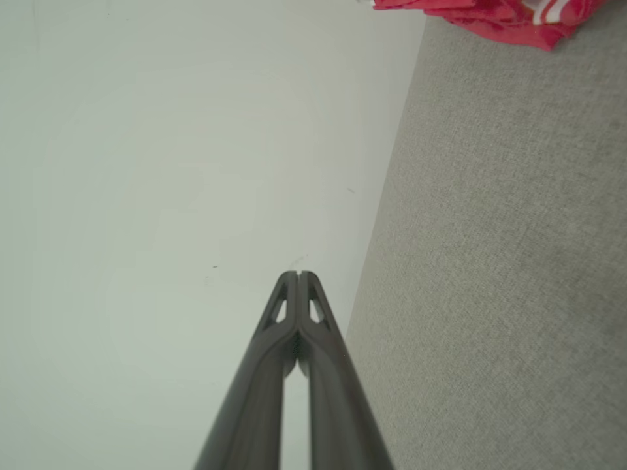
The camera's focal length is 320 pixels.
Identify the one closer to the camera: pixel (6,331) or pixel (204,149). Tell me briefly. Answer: Pixel (204,149) is in front.
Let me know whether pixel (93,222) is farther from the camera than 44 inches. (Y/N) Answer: N.
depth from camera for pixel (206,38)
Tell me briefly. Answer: 19 inches, roughly.
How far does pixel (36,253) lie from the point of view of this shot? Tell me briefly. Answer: Maybe 24 inches.
